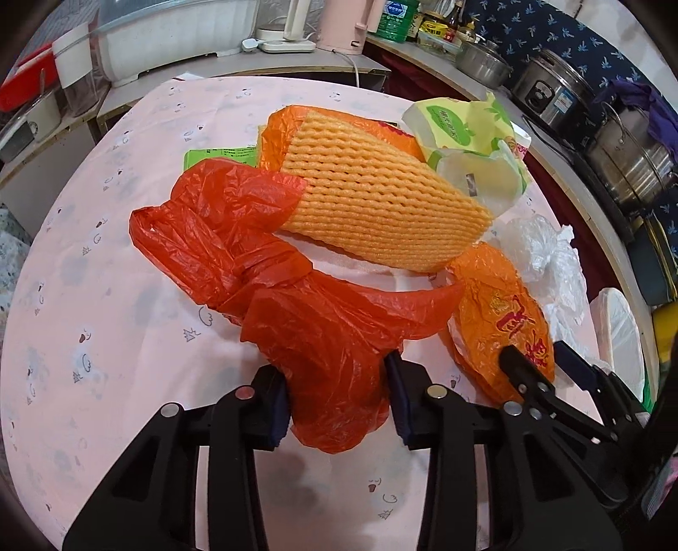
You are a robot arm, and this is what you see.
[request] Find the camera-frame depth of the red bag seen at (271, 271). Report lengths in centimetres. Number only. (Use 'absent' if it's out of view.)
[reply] 10.2
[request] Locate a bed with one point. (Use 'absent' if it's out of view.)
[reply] absent
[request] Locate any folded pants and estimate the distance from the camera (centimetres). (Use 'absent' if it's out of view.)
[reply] absent
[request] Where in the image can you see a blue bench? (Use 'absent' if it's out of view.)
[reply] absent
